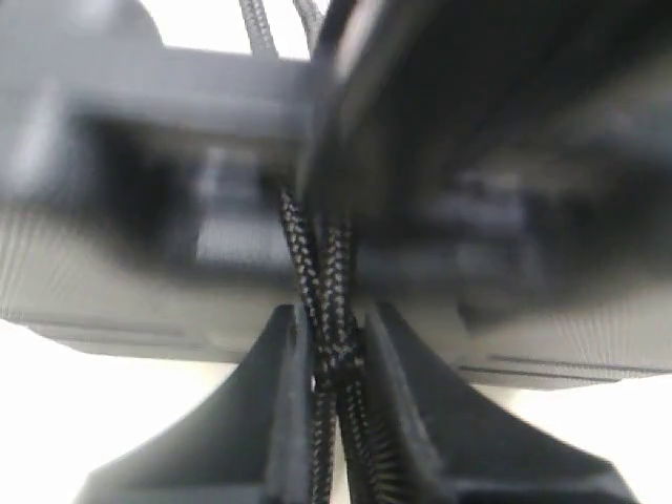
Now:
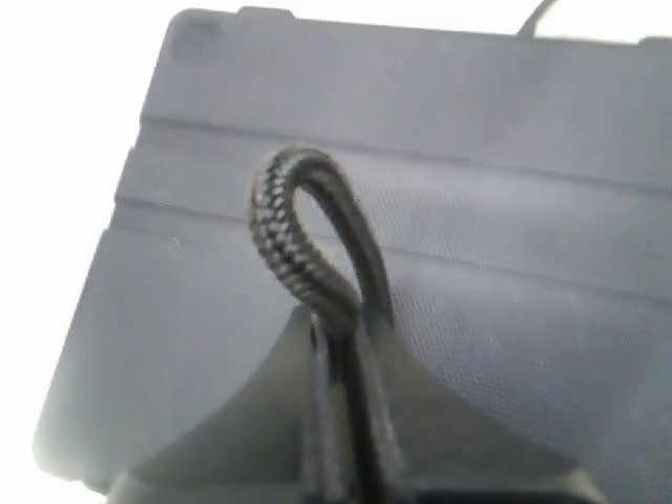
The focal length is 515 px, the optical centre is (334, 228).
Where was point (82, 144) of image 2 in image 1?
out of view
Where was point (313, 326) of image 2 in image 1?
on the gripper
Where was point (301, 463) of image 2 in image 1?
on the gripper
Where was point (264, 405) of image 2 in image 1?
on the gripper
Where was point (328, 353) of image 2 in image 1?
on the gripper
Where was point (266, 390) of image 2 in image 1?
on the gripper
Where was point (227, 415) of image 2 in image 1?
on the gripper
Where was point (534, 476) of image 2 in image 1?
on the gripper
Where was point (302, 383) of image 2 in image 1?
on the gripper
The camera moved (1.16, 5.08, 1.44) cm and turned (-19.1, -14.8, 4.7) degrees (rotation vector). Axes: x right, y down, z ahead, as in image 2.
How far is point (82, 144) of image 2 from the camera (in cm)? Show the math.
Same point in image 1: out of view, so can't triangulate
Depth by eye ≈ 30.6 cm
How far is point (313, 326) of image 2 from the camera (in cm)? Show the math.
Same point in image 1: it moves with the camera, so can't triangulate
Depth by eye ≈ 10.3 cm
